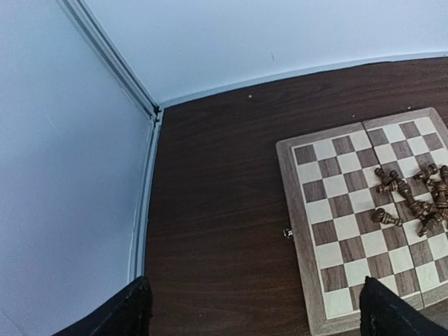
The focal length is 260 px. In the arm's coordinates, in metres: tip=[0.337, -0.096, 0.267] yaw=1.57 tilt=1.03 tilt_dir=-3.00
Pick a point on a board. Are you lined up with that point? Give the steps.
Board: at (328, 166)
Where the gripper would land, going straight down: (300, 308)
Offset right in the picture ≈ 0.056 m
Offset up in the picture ≈ 0.192 m
Picture right, in the arm's axes = (cos(yaw), sin(yaw)) = (cos(1.57), sin(1.57)) = (0.001, 1.000)
Picture up, in the arm's axes = (-sin(yaw), cos(yaw)) = (-1.000, 0.001)
Move = offset right × picture right + offset up × picture up = 0.056 × (0.001, 1.000) + 0.192 × (-1.000, 0.001) = (-0.192, 0.056) m
Target = tip + move = (0.337, -0.096) + (-0.192, 0.056) = (0.145, -0.040) m
Distance to move = √((-0.192)² + 0.056²) = 0.200 m
Lined up (within 0.02 m)? 0.200 ≥ 0.02, so no
